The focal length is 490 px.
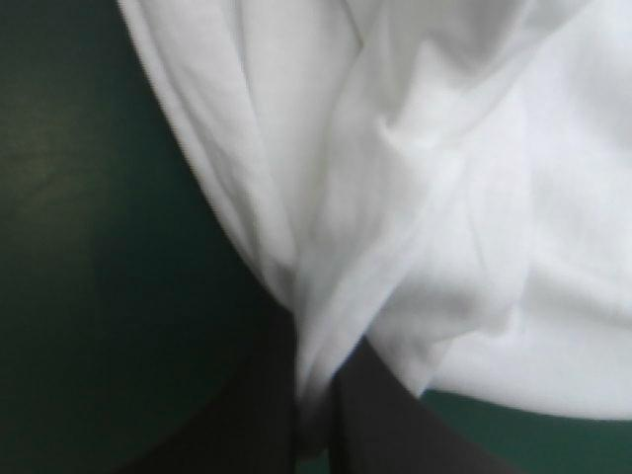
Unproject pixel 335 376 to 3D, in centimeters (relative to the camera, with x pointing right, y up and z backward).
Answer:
(0.4, -2.9, -8.6)

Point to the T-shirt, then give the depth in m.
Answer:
[444, 197], 0.110 m

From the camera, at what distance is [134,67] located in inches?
3.76

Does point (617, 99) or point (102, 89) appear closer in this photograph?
point (102, 89)

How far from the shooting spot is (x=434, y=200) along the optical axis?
0.355ft

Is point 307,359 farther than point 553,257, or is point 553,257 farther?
point 553,257

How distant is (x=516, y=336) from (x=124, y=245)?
98mm

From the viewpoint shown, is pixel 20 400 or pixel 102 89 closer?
pixel 102 89

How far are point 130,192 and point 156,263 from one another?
0.055ft

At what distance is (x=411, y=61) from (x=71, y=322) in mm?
94

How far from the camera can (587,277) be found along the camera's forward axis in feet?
0.404

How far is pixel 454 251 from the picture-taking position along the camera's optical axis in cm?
11.2

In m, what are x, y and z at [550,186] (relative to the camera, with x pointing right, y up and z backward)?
(0.058, 0.006, -0.120)

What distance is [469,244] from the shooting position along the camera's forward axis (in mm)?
114

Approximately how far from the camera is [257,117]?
0.334 ft

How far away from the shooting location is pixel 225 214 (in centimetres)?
10.3

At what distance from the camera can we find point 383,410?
0.074 m

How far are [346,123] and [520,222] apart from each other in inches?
1.96
